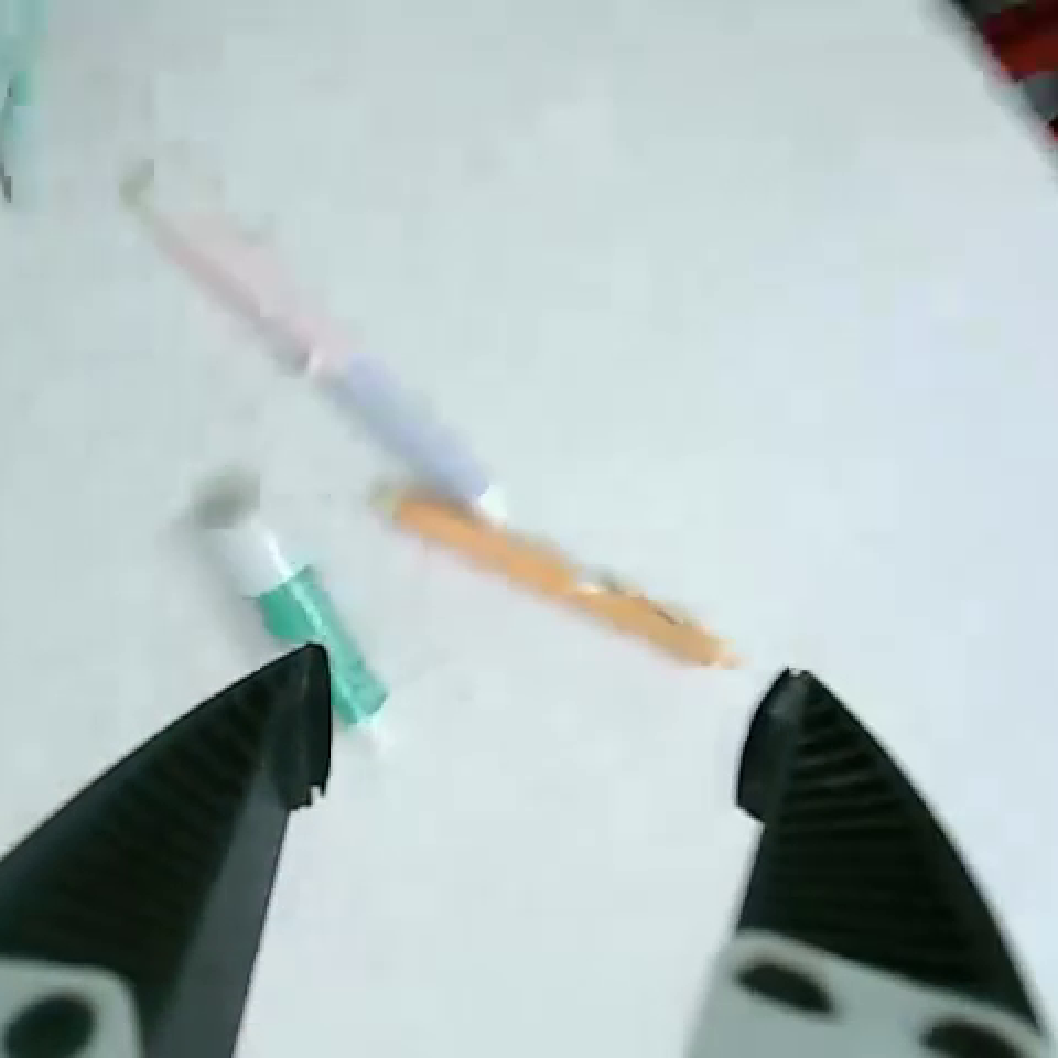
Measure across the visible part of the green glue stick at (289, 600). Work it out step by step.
Actual size ≈ 8.4 cm
Endpoints: (213, 483), (367, 720)
Size in the image = √((367 − 213)² + (720 − 483)²) = 283 px
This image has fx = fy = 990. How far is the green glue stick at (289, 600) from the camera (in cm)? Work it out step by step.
Depth = focal length × actual size / size in the image = 990 × 8.4 / 283 = 29.4 cm
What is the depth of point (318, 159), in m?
0.276
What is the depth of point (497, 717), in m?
0.318
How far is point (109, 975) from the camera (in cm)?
8.0
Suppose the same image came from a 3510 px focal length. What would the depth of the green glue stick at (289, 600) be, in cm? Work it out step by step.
Depth = focal length × actual size / size in the image = 3510 × 8.4 / 283 = 104.2 cm
